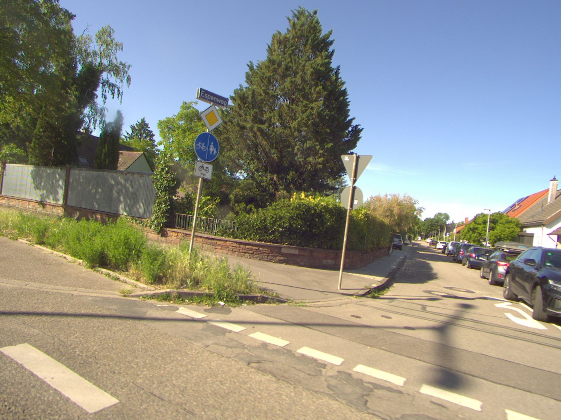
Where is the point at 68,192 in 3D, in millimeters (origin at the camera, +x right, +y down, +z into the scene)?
(-9152, -733, 14510)

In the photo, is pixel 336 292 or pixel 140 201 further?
pixel 140 201

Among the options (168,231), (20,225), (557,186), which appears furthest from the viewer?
(557,186)

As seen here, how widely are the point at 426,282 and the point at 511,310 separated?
401 cm

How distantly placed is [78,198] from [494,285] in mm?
17605

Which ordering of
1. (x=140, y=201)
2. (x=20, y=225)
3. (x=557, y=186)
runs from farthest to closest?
(x=557, y=186) > (x=140, y=201) > (x=20, y=225)

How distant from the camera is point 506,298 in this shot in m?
11.0

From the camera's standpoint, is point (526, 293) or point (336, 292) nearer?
point (336, 292)

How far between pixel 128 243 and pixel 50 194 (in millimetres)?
11115

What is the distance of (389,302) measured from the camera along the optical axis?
8.43m

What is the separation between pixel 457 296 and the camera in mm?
10520

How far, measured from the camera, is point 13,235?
8.83 metres

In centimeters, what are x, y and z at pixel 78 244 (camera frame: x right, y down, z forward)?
(-416, 68, 691)

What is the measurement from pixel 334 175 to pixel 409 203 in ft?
55.2

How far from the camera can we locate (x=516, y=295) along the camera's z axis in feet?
34.6

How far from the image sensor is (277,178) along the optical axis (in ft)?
84.1

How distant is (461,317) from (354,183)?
3.70 metres

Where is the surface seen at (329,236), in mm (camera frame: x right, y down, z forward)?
(1561, 809, 11160)

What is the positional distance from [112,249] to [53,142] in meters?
13.7

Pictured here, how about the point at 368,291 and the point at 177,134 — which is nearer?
the point at 368,291

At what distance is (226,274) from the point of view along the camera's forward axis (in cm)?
665

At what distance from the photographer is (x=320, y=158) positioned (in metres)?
23.3

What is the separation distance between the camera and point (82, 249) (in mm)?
6568
